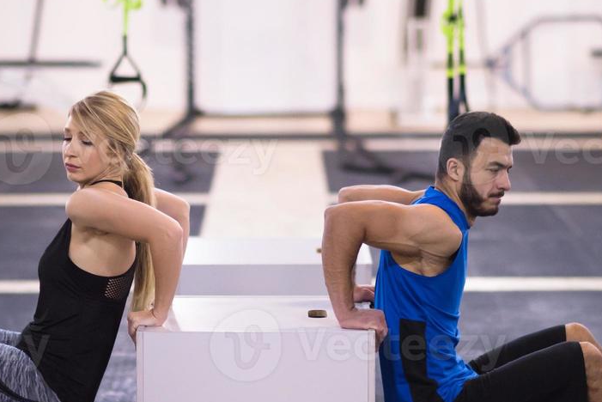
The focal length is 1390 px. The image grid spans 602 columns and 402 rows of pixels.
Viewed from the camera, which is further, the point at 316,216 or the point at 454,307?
the point at 316,216

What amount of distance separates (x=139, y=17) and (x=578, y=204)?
21.4 feet

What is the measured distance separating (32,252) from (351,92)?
718 cm

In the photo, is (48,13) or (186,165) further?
(48,13)

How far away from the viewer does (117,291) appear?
343 centimetres

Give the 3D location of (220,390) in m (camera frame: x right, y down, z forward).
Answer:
(-0.19, 0.45, 3.29)

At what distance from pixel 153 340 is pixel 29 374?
36 centimetres

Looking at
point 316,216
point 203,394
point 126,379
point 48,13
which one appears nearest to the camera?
point 203,394

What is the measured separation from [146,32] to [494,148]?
11.0 metres

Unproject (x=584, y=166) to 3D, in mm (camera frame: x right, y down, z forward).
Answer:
(2136, -262, 10500)

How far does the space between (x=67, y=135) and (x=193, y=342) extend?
1.91ft

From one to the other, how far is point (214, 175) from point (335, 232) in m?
6.75

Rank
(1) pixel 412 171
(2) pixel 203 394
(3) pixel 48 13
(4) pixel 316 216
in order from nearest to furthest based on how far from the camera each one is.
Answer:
(2) pixel 203 394 → (4) pixel 316 216 → (1) pixel 412 171 → (3) pixel 48 13

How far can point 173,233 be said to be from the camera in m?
3.33

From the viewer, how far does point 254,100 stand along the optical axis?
46.3ft

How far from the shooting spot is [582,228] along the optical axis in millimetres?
7891

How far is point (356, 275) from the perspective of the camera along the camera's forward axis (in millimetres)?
4188

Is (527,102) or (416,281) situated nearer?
(416,281)

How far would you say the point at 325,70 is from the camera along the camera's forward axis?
14095mm

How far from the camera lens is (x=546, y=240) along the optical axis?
754cm

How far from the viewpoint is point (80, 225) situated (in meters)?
3.36

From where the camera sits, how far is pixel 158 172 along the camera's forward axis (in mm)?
10063

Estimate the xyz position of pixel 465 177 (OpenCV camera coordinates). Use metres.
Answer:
(0.40, -0.06, 3.35)
